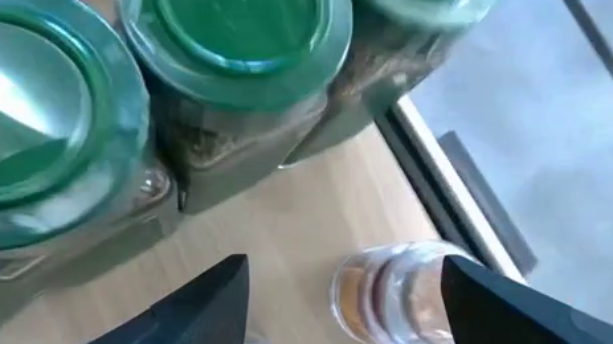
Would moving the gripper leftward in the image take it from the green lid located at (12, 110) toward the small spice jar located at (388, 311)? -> no
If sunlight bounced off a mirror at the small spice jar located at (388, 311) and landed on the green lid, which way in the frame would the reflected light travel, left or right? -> left
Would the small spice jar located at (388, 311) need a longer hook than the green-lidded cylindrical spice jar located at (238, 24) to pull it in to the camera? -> yes
